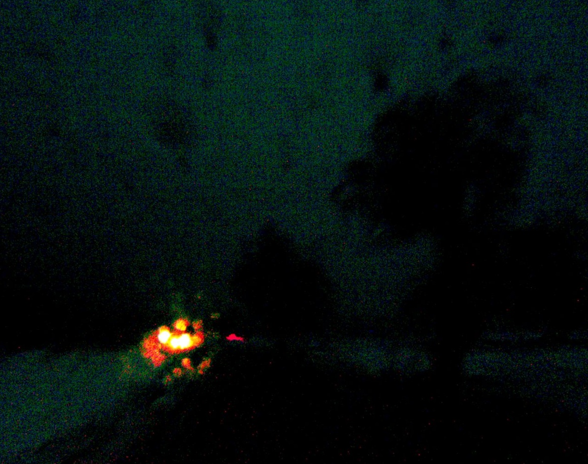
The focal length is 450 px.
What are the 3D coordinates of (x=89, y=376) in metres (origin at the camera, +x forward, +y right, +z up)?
(24.11, -12.02, -8.17)

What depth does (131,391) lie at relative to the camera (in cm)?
1598

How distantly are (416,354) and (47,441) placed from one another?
25859 millimetres

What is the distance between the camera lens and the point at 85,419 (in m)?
10.8

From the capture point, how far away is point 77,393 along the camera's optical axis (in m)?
17.4

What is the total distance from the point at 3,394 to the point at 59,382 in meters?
4.07

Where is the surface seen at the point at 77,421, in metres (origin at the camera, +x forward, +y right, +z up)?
(10.46, -5.68, -4.80)

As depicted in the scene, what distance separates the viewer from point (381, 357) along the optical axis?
94.9 feet

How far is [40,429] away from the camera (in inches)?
386

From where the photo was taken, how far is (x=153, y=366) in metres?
30.0

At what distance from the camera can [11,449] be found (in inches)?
304

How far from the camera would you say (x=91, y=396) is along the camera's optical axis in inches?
617

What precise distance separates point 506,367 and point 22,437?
20294 mm

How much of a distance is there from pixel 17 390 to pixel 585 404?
2103cm

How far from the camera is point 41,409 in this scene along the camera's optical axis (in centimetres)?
1304

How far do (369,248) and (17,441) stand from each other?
51.4ft

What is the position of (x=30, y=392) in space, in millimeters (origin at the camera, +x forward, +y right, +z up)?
(17352, -11377, -6677)
